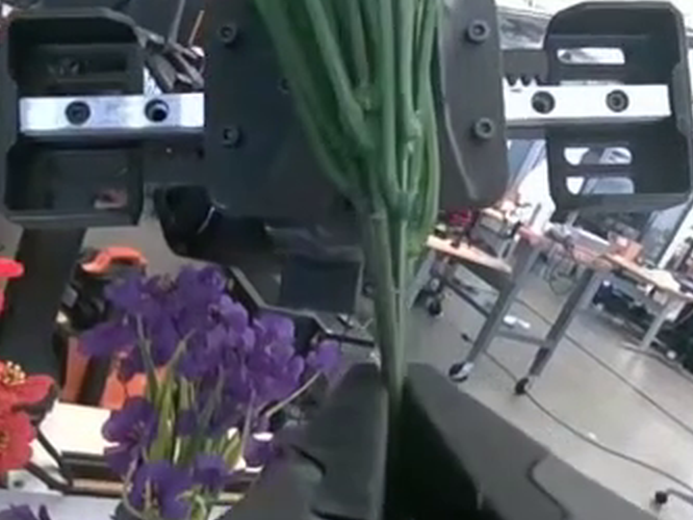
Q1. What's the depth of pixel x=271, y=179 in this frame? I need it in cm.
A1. Approx. 16.2 centimeters

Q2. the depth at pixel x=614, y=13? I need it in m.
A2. Approx. 0.190 meters

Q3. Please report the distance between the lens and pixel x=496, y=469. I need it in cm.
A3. Approx. 7.0 centimeters

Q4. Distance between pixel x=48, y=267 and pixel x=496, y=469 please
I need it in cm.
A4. Approx. 50.9 centimeters

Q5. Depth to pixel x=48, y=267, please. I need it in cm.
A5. Approx. 51.5 centimeters

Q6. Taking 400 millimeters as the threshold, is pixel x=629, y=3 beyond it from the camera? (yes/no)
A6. No

